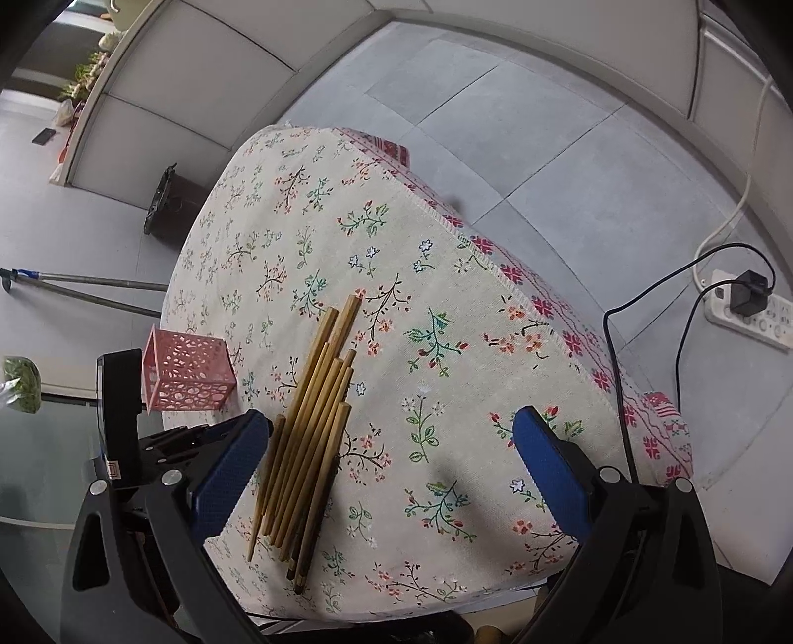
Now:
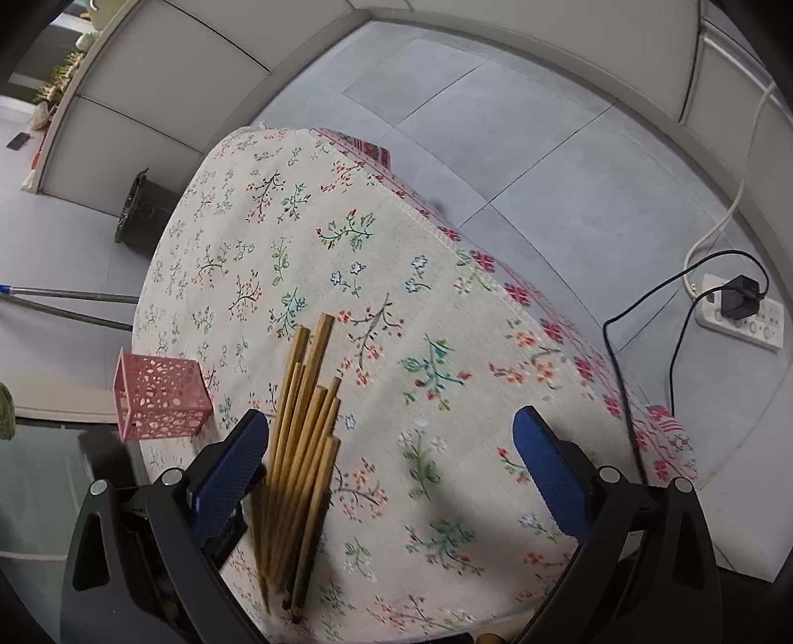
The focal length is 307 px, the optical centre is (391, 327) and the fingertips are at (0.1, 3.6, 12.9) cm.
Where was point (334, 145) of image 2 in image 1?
[354, 144]
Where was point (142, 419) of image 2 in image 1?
[169, 391]
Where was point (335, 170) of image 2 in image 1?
[355, 166]
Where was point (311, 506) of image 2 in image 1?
[321, 471]
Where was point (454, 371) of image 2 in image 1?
[453, 341]
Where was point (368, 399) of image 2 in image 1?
[377, 367]
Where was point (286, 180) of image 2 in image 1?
[310, 175]
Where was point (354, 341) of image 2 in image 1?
[367, 316]
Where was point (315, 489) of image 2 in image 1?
[326, 454]
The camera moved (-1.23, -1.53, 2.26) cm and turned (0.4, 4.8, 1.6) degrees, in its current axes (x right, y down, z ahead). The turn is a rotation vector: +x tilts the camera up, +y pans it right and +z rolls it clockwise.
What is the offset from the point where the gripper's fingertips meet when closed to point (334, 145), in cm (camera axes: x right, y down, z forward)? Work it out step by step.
Same point in image 1: (354, 144)
Lens distortion: too large to triangulate
Depth ≈ 25.3 cm
Right of the camera ≈ -5.5 cm
Down from the camera ≈ -17.5 cm
Offset = (right, down, depth) - fingertips = (-5.5, -17.5, 25.3) - (0.1, 3.6, 12.9) = (-5.6, -21.1, 12.4) cm
Between the fingers? no
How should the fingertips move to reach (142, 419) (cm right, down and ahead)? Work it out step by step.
Same point in image 1: (169, 391)
Lens distortion: too large to triangulate
Depth ≈ 21.5 cm
Right of the camera ≈ -24.3 cm
Down from the camera ≈ 9.0 cm
Offset = (right, down, depth) - fingertips = (-24.3, 9.0, 21.5) - (0.1, 3.6, 12.9) = (-24.4, 5.4, 8.6) cm
Between the fingers? no
